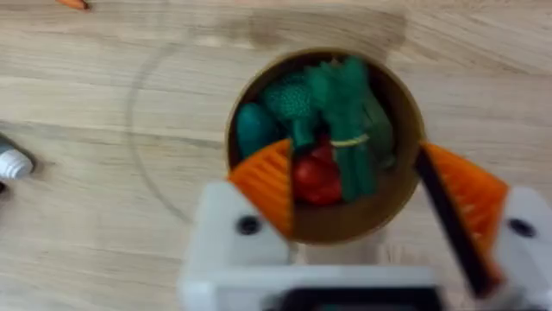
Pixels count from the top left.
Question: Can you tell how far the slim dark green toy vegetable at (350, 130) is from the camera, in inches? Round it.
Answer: Maybe 9 in.

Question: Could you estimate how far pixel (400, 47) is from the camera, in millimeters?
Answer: Pixel (400, 47) sits about 307 mm away.

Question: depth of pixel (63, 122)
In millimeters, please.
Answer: Maybe 337 mm.

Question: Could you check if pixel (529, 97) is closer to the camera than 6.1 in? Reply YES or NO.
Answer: NO.

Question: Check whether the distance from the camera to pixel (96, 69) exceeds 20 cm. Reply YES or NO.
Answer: YES.

